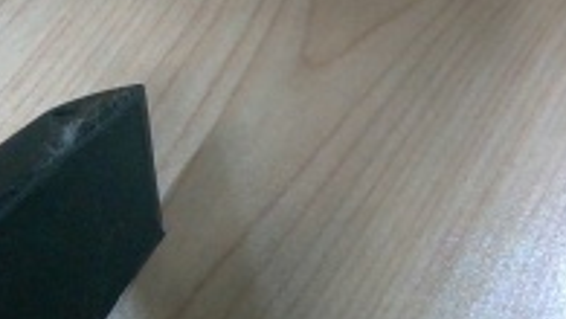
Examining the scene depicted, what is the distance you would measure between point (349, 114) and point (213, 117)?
0.88 inches

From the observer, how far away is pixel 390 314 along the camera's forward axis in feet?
0.303

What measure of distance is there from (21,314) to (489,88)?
0.072 metres

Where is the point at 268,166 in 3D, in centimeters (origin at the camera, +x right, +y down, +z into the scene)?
(-0.2, 0.1, 10.3)

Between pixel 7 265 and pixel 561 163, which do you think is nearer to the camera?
pixel 7 265

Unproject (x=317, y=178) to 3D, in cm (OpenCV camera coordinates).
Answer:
(0.6, 0.3, 10.1)

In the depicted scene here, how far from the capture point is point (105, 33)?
116 mm

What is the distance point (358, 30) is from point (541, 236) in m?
0.046

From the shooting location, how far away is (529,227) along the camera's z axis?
9.2cm

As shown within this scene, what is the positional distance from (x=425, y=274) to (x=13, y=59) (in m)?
0.079

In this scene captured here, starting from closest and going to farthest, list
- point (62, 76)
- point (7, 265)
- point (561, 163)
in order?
point (7, 265) < point (561, 163) < point (62, 76)

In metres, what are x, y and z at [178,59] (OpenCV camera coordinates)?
(-0.017, -0.017, 0.112)

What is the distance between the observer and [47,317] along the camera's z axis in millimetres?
72

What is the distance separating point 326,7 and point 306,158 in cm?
2.8

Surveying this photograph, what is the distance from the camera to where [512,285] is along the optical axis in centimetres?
9.0

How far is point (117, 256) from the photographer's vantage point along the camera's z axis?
3.24 inches

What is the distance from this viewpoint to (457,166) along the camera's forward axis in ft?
0.319

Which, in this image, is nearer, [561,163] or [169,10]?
[561,163]

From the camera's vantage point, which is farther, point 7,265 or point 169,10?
point 169,10

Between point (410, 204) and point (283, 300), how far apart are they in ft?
0.077

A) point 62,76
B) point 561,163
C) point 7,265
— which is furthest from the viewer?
point 62,76

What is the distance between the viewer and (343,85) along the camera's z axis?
4.14 inches

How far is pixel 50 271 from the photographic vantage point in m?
0.071
